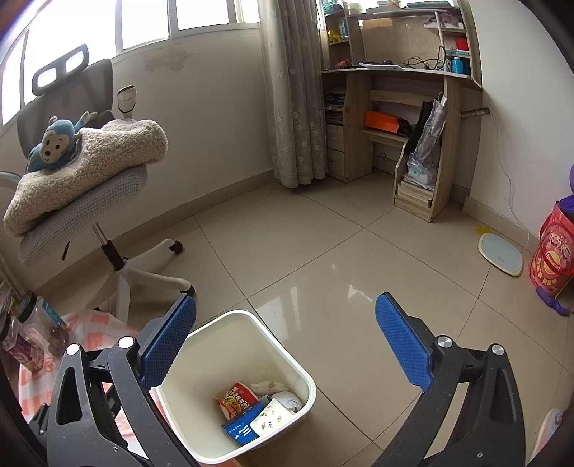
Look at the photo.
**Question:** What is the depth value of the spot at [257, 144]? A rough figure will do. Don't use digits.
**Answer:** One hundred thirty-one centimetres.

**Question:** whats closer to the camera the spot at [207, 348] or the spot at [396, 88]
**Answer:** The spot at [207, 348].

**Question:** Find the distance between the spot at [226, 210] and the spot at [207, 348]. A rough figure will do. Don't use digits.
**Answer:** Ninety-eight centimetres.

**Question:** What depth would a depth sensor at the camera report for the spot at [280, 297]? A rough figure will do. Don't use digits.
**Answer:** Seventy-two centimetres.

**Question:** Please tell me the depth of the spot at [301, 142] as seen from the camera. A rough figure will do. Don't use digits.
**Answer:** One hundred thirteen centimetres.

